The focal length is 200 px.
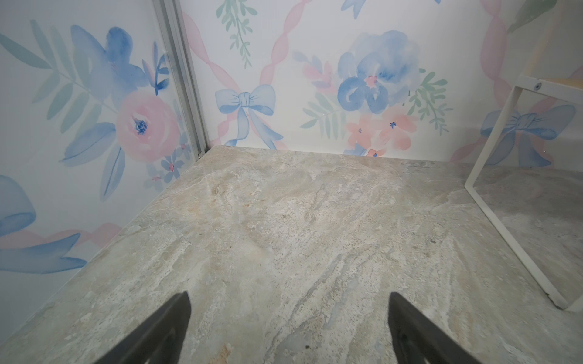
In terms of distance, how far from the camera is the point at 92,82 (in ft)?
0.940

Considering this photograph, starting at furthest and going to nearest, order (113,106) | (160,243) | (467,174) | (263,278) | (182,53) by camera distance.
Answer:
(182,53), (467,174), (113,106), (160,243), (263,278)

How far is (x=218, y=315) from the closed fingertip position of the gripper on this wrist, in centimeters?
13.7

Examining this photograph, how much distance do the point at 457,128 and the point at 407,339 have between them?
0.493 m

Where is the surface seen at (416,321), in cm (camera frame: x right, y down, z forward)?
(4.7, 4.6, 7.4)

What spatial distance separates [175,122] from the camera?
0.452m

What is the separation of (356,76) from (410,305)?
16.57 inches

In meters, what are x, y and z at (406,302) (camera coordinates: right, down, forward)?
(0.049, 0.044, 0.083)

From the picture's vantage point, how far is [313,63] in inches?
16.11

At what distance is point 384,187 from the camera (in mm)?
358

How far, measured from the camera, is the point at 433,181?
0.370 m

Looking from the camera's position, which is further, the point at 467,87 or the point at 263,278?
the point at 467,87

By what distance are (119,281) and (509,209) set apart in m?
0.537

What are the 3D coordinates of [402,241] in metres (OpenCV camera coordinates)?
(0.150, 0.067, 0.265)

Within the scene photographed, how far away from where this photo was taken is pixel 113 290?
217 millimetres

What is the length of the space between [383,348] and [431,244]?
14.6cm

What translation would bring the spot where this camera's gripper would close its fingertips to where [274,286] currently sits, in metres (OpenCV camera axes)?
(-0.012, 0.050, 0.125)

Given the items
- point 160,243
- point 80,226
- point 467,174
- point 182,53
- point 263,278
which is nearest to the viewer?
point 263,278

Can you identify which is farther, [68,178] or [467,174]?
[467,174]

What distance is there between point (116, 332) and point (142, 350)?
18.0cm

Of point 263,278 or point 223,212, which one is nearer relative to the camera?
point 263,278

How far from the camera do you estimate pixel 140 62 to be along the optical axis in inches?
14.06

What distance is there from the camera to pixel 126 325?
189mm

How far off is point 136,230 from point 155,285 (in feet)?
0.329

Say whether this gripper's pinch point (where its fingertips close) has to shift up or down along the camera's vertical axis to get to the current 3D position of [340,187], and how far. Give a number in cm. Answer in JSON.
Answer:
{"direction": "up", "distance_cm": 4.9}

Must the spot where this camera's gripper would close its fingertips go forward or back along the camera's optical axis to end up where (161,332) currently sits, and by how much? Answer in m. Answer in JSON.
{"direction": "back", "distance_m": 0.021}

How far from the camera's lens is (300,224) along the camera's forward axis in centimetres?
29.2
